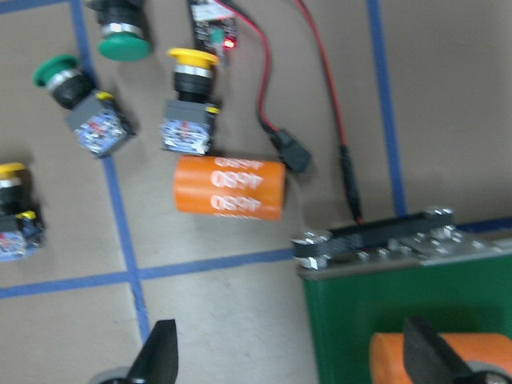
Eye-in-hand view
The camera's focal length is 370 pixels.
**Question:** Panning which way, right or left, would carry the plain orange cylinder at (x=488, y=348) out of view before it ever reaches the centre?
**Answer:** left

**Question:** In a copy of this image mirrored left-to-right, is the plain orange cylinder at (x=488, y=348) to the right or left of the green button at (x=122, y=47)?
**Answer:** left

